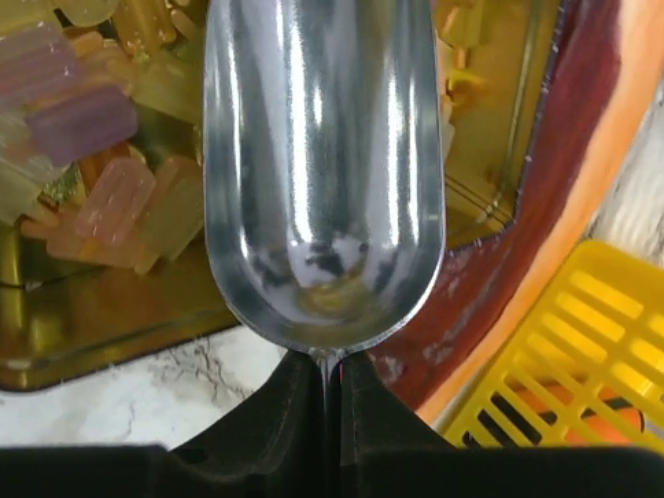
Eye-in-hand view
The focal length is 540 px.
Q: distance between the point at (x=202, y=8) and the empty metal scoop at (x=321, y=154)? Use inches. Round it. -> About 2 in
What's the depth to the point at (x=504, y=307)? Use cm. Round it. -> About 26 cm
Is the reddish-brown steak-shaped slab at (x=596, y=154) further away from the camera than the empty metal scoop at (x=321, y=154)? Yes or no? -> Yes
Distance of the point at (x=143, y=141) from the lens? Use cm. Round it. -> About 16 cm
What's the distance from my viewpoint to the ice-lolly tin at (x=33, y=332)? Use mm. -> About 150 mm
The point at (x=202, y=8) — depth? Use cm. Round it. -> About 15 cm
